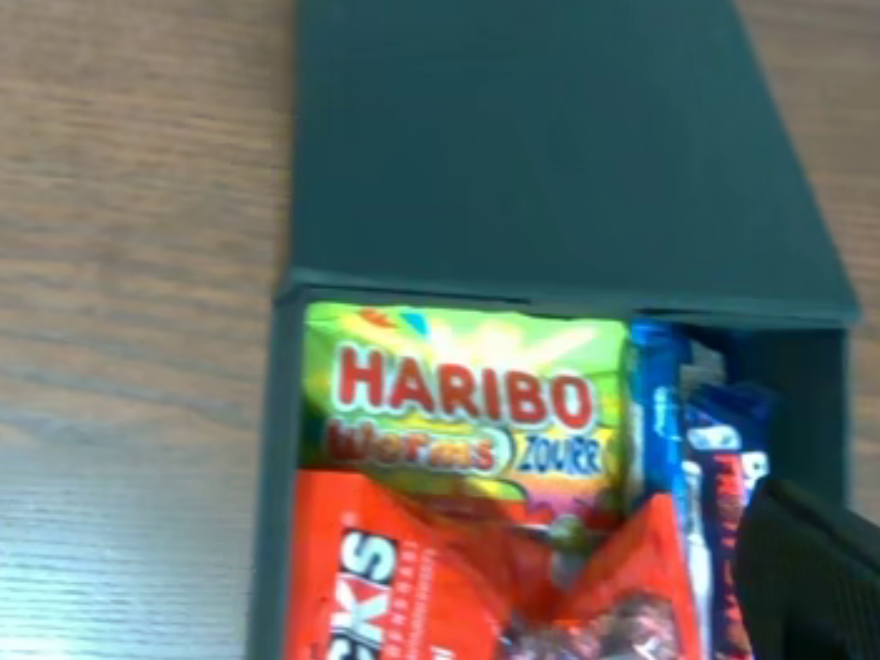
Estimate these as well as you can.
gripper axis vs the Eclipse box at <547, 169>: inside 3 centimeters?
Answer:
Nope.
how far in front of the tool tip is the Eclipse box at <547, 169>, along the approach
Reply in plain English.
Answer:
Counting only the direction the gripper points, the Eclipse box at <547, 169> is ahead of the jaw tips by 204 millimeters.
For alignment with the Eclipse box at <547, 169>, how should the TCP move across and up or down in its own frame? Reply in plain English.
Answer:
The in-plane displacement from the gripper axis to the Eclipse box at <547, 169> amounts to 69 millimeters to the right and 38 millimeters down.
